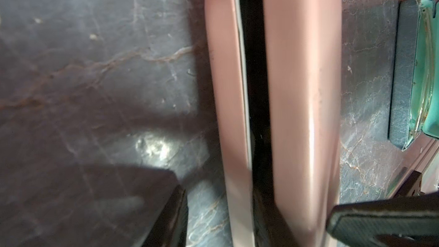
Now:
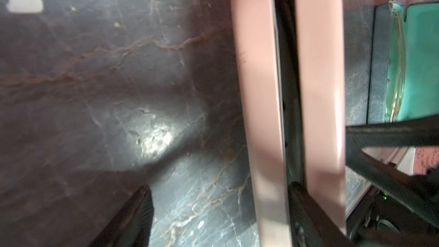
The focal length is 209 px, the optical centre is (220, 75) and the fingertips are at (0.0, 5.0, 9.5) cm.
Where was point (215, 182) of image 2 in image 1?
[216, 206]
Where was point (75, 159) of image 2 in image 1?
[46, 193]
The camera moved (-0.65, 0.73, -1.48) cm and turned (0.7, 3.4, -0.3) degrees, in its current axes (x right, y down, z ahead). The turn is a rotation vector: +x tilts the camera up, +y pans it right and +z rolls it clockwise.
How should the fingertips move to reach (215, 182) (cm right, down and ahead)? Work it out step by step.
Same point in image 1: (216, 206)
Lens distortion: small
Corrected for the turn = (216, 206) rotated by (-0.7, -3.4, 0.3) degrees = (203, 210)
Shift in y = 210 - 182 = 28 px
Pixels from centre = 210 - 75 = 135 px
Depth = (focal length × move down - pixels from centre × move ahead) / shift = (209 × 0.73 - 135 × (-1.48)) / 28 = (152.57 - (-199.8)) / 28 = 352.37 / 28 = 12.6 cm
Right of the camera ≈ -0.3 cm
Down from the camera ≈ 6.0 cm
From the fingertips = (right, down, depth) - fingertips = (-0.3, 6.0, 12.6) - (0.0, 5.0, 9.5) = (-0.3, 1.0, 3.1) cm
Between the fingers? no
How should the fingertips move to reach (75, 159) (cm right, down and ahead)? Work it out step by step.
Same point in image 1: (46, 193)
Lens distortion: small
Corrected for the turn = (46, 193) rotated by (-0.7, -3.4, 0.3) degrees = (22, 202)
Shift in x = 22 - 75 = -53 px
Pixels from centre = 22 - 220 = -198 px
Depth = (focal length × move right - pixels from centre × move ahead) / shift = (209 × (-0.65) - (-198) × (-1.48)) / (-53) = (-135.85 - 293.04) / (-53) = -428.89 / (-53) = 8.1 cm
Right of the camera ≈ -5.6 cm
Down from the camera ≈ 3.1 cm
From the fingertips = (right, down, depth) - fingertips = (-5.6, 3.1, 8.1) - (0.0, 5.0, 9.5) = (-5.6, -1.9, -1.4) cm
Between the fingers? no
